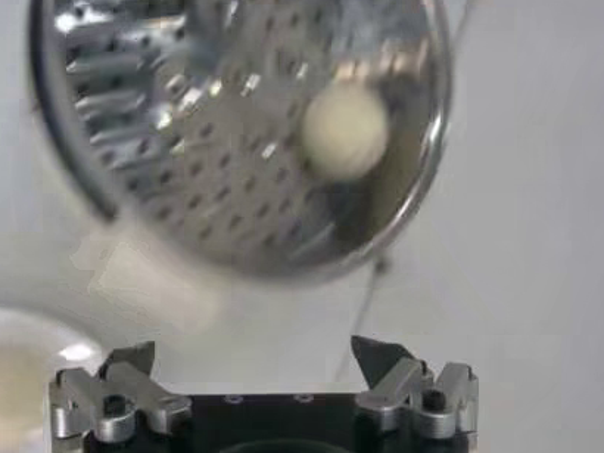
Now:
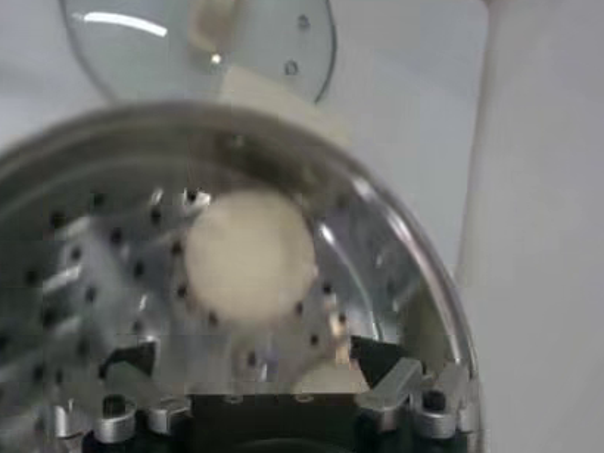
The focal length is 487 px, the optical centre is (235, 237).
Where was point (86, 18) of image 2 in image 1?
out of view
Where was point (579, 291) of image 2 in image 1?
[518, 130]
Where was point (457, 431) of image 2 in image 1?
on the gripper
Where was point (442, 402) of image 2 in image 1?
on the gripper
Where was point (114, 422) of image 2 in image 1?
on the gripper
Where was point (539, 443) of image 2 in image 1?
[467, 236]
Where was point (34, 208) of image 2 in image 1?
out of view
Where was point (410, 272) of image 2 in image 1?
[420, 11]
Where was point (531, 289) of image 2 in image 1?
[482, 134]
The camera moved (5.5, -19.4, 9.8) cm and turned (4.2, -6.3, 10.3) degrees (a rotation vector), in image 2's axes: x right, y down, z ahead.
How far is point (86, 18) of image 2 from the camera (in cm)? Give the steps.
Match in image 1: out of view, so can't triangulate
Depth by eye ~ 44.3 cm
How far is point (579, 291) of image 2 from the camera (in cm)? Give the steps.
Match in image 1: (518, 130)
Lens distortion: small
Corrected for the turn = (518, 130) rotated by (-4.2, 6.3, -10.3) degrees = (566, 104)
Parallax in y = 104 - 291 = -187 px
Pixels from centre = 104 - 237 = -133 px
Depth = (focal length * move down - pixels from centre * move ahead) / parallax = (487 * (-19.4) - (-133) * 9.8) / (-187) = (-9447.8 - (-1303.4)) / (-187) = -8144.4 / (-187) = 43.6 cm
